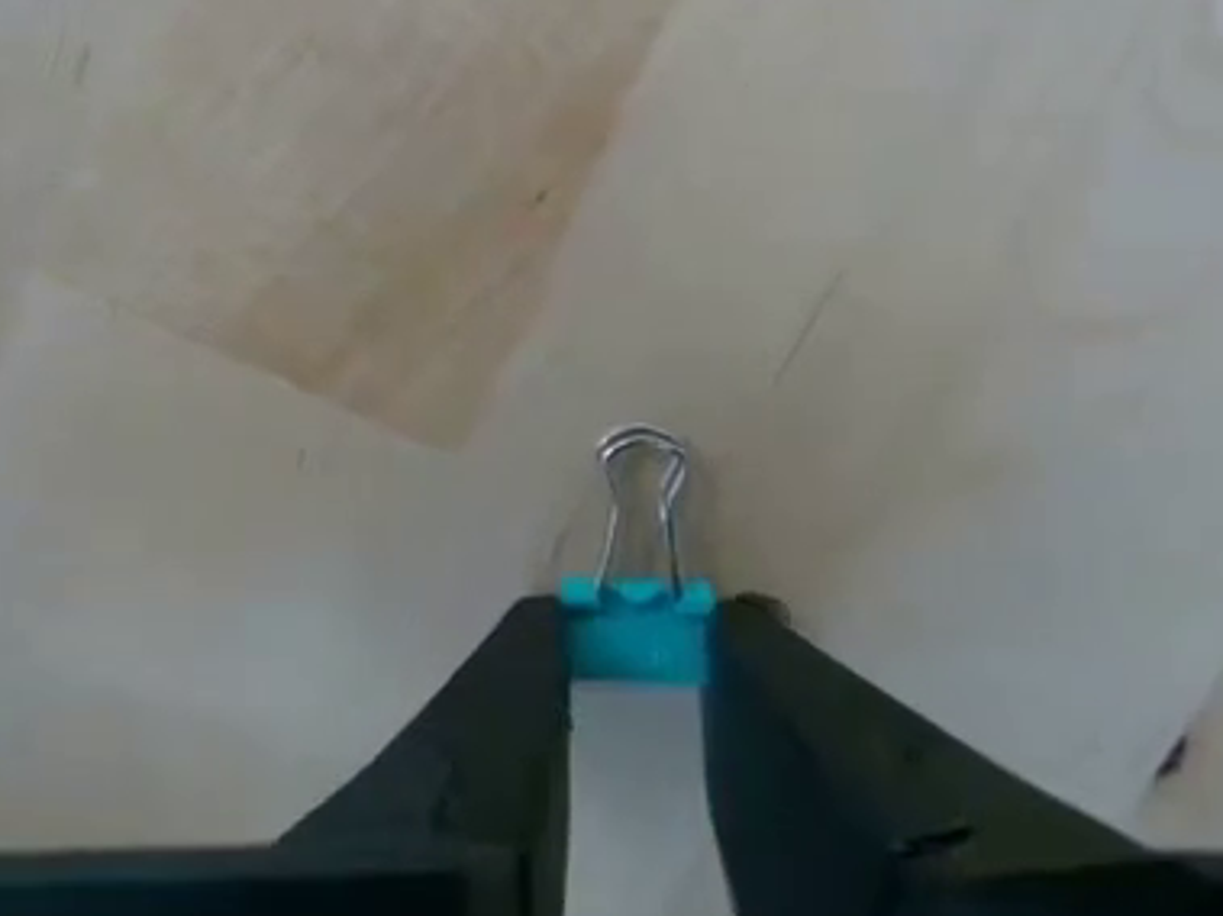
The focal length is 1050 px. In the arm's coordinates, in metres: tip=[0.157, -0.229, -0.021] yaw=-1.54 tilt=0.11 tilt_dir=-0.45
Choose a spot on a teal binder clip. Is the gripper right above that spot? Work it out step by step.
Teal binder clip: pixel (640, 617)
Where the gripper would land: (659, 652)
Error right in the picture ≈ -0.004 m
Error up in the picture ≈ 0.008 m
Picture right, in the arm's axes = (cos(yaw), sin(yaw)) = (cos(-1.54), sin(-1.54)) = (0.031, -1.000)
Picture up, in the arm's axes = (-sin(yaw), cos(yaw)) = (1.000, 0.031)
Move = error right × picture right + error up × picture up = -0.004 × (0.031, -1.000) + 0.008 × (1.000, 0.031) = (0.008, 0.004) m
Target = tip + move = (0.157, -0.229) + (0.008, 0.004) = (0.165, -0.225) m
Distance to move = √(0.008² + 0.004²) = 0.009 m
Lined up (within 0.02 m)? 0.009 < 0.02, so yes
